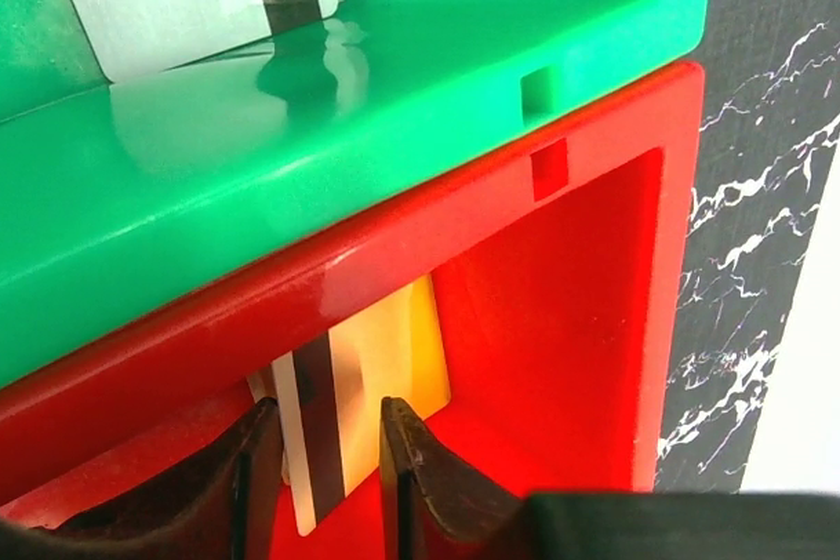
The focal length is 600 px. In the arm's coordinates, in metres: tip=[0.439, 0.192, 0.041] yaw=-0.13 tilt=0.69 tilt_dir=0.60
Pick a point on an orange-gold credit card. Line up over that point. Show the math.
Orange-gold credit card: at (375, 359)
Going straight down, the gripper lands at: (310, 393)
Offset right in the image ≈ 0.022 m
Offset up in the image ≈ 0.002 m
Image right, in the arm's axes = (cos(yaw), sin(yaw)) = (cos(-0.13), sin(-0.13)) = (0.992, -0.130)
Image up, in the arm's axes = (-sin(yaw), cos(yaw)) = (0.130, 0.992)
Move = offset right · image right + offset up · image up = 0.022 · (0.992, -0.130) + 0.002 · (0.130, 0.992) = (0.022, -0.001) m
New position = tip + move = (0.439, 0.192) + (0.022, -0.001) = (0.461, 0.191) m
Length of the move = √(0.022² + (-0.001)²) = 0.022 m
Lined up before the move (within 0.02 m)? 0.022 ≥ 0.02, so no
